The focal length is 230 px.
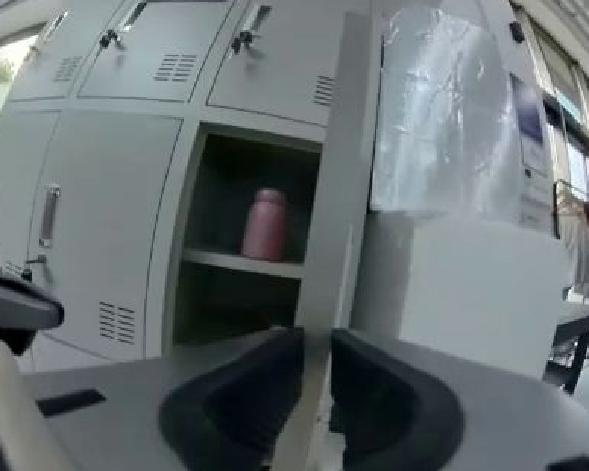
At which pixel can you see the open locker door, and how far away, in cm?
(340, 207), 11.5 cm

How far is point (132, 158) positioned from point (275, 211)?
0.263 metres

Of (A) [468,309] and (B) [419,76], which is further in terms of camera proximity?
(B) [419,76]

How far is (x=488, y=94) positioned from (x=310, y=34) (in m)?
0.502

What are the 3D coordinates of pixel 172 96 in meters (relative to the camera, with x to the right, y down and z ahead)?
(-0.213, -0.230, 0.329)

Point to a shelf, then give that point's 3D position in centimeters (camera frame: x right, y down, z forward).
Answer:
(234,265), at (-10.3, 5.1, 39.2)

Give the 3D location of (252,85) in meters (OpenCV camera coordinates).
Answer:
(-0.076, -0.251, 0.341)

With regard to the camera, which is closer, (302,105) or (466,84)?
(302,105)

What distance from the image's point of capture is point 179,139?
331 mm

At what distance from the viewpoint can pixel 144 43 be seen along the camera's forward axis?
12.72 inches

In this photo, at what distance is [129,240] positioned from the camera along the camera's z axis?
1.064 ft

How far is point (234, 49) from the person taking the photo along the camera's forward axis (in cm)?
30.9

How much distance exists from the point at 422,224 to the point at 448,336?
0.191 meters

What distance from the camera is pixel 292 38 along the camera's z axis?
34.6cm

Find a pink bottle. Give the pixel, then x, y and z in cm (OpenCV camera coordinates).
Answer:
(267, 225), at (-5.0, -1.8, 42.6)

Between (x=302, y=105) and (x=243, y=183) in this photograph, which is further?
(x=243, y=183)

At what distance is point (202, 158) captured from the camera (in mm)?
366

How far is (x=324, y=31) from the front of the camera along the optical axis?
0.351 m

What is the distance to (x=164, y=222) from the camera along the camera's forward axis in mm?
330

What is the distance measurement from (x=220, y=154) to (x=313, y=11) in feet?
1.200
